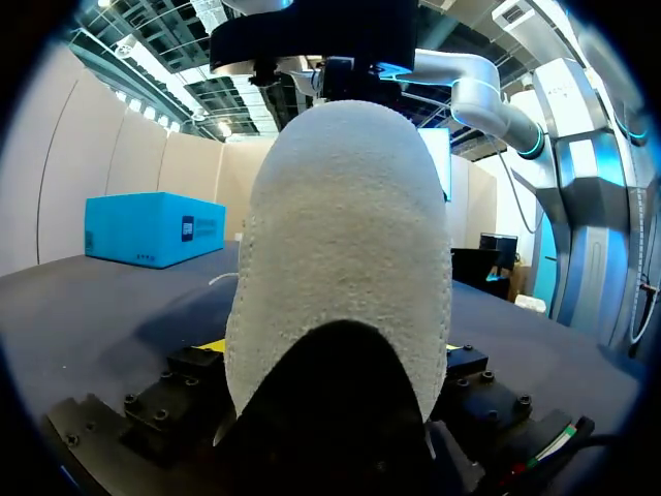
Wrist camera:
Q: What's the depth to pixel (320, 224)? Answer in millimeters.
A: 61 millimeters
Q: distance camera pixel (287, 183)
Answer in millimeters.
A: 65 millimeters
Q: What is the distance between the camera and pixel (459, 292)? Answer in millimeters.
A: 365 millimeters
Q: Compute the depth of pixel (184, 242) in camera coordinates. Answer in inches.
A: 15.6 inches
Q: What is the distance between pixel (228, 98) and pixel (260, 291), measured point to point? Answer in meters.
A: 5.815 meters
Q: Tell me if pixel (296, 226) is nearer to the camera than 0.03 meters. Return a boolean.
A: false
